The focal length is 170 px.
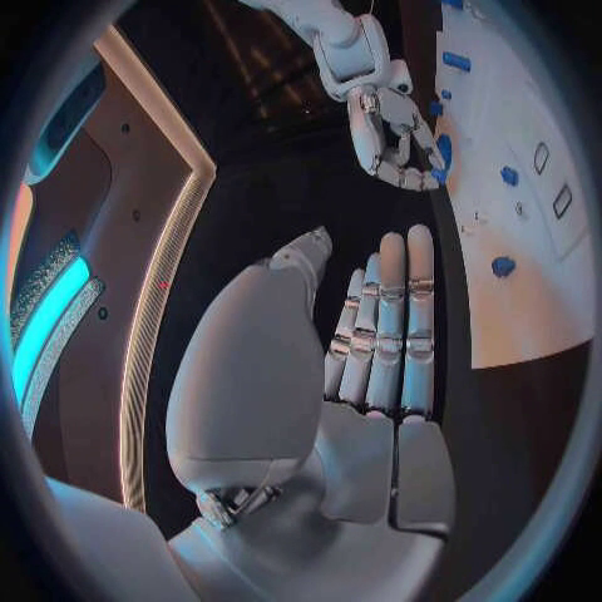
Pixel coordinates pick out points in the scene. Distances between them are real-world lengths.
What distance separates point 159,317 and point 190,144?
1.138 meters

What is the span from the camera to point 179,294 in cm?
92.9

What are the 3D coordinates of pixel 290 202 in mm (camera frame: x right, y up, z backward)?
(-70, 418, -834)

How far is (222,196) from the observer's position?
109.9 cm

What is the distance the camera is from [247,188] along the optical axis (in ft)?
3.320

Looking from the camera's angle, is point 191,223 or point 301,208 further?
point 191,223

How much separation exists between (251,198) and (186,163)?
772mm

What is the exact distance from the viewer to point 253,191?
38.41 inches

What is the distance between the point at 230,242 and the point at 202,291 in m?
0.272

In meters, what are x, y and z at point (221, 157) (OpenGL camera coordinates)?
(-0.770, 1.082, -1.260)

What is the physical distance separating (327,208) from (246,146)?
104.7 cm

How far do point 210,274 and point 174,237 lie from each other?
0.516 m

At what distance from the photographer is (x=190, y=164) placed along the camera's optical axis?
1.060 meters

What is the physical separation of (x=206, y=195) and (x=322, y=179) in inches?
40.85

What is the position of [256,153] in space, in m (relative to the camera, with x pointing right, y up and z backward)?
(-0.384, 0.968, -1.154)

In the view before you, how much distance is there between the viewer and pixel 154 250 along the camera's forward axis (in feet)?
2.978

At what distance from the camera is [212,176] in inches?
48.82

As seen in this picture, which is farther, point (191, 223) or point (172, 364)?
point (191, 223)

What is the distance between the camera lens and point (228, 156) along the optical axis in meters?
1.244

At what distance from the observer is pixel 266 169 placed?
1014 mm
